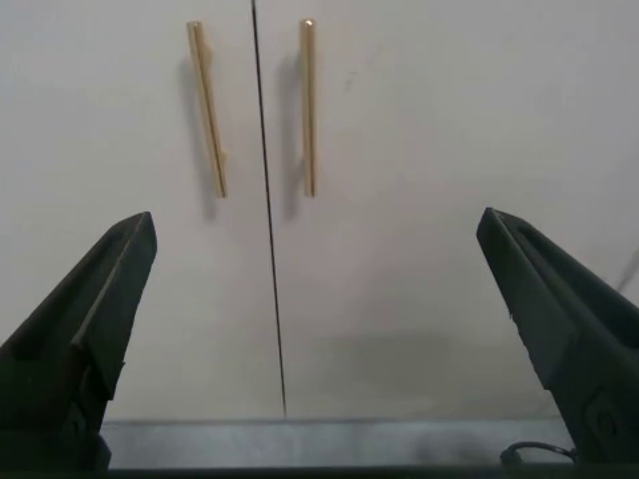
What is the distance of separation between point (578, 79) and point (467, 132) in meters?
0.088

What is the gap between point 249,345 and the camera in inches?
23.12

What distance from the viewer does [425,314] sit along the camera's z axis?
21.68 inches

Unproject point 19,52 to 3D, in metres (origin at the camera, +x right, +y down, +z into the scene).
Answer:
(-0.226, -0.141, 0.307)

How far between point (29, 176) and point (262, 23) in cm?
26.5

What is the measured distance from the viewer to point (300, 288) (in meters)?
0.507

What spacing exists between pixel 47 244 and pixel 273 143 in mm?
281

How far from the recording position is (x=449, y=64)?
0.334 metres

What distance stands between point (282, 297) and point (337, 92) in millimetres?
261

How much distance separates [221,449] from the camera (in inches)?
32.67

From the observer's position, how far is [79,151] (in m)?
0.370

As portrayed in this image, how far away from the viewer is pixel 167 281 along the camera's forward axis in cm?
49.4

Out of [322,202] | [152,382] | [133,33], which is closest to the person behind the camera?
[133,33]

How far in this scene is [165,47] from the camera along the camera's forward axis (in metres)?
0.311

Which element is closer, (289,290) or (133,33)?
(133,33)

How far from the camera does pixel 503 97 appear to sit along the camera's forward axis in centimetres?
35.6

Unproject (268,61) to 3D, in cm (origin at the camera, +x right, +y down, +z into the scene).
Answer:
(-3.9, -13.3, 32.2)

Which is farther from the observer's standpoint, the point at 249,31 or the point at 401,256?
the point at 401,256

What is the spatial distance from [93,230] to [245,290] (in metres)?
0.180

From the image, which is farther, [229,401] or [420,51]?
[229,401]

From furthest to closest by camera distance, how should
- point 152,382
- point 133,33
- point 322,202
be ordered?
point 152,382
point 322,202
point 133,33

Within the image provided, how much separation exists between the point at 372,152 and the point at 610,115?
0.198 metres

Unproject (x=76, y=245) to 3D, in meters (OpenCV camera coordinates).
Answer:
(-0.265, 0.006, 0.450)
